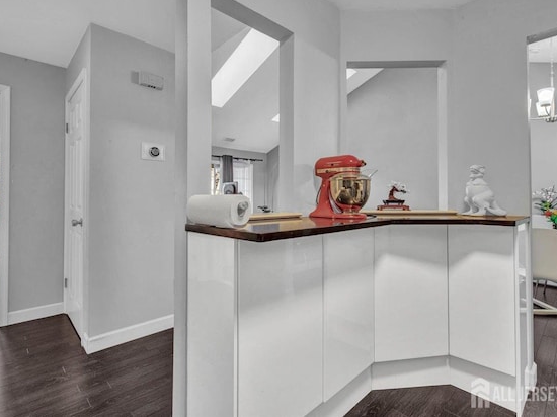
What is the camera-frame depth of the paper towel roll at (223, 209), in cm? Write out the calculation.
Opposite edges: (186, 211), (251, 211)
True span parallel to the image plane ≈ 23.8 cm
Span in pixels = 251 − 186 = 65 px
Focal length ≈ 320 px
Depth = focal length × true span / span in pixels = 320 × 23.8 / 65 = 117.2 cm
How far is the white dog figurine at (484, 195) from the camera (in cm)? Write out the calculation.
Opposite edges: (480, 165), (480, 215)
True span parallel to the image plane ≈ 27.7 cm
Span in pixels = 215 − 165 = 50 px
Depth = focal length × true span / span in pixels = 320 × 27.7 / 50 = 177.3 cm
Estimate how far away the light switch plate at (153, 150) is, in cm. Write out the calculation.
Opposite edges: (141, 151), (165, 151)
True span parallel to the image plane ≈ 20.0 cm
Span in pixels = 165 − 141 = 24 px
Depth = focal length × true span / span in pixels = 320 × 20.0 / 24 = 266.7 cm
